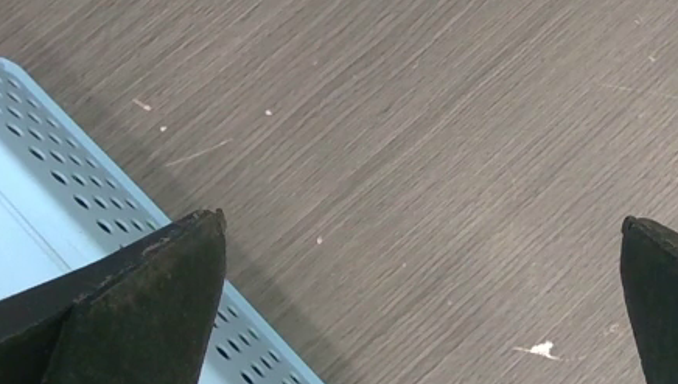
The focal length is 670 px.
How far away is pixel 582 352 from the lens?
0.336 m

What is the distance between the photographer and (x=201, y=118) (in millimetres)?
367

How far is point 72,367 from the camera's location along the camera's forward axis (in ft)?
0.306

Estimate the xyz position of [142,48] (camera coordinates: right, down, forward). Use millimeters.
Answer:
(-104, -77, 374)

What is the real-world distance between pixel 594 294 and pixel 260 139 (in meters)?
0.193

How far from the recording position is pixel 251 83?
366 millimetres

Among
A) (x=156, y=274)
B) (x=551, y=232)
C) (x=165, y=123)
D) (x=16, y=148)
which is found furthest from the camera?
(x=165, y=123)

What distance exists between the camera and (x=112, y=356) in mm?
105

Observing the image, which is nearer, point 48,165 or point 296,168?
point 48,165

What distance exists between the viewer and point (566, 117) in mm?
346

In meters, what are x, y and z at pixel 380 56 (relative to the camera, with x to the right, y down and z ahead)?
(0.023, -0.073, 0.359)

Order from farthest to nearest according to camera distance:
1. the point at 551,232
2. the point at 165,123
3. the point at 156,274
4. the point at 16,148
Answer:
the point at 165,123
the point at 551,232
the point at 16,148
the point at 156,274

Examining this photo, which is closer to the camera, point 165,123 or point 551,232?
point 551,232

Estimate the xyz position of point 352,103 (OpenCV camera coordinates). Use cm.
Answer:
(0.8, -4.7, 35.9)

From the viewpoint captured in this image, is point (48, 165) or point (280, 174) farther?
point (280, 174)

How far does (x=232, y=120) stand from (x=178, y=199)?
0.050 m

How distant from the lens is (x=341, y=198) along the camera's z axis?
0.355 m

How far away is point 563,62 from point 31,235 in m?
0.264

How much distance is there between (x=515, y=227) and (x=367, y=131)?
9.3 cm

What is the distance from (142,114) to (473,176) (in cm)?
17.8

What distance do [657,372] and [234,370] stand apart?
0.198 meters

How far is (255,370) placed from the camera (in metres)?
0.304

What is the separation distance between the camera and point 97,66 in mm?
375
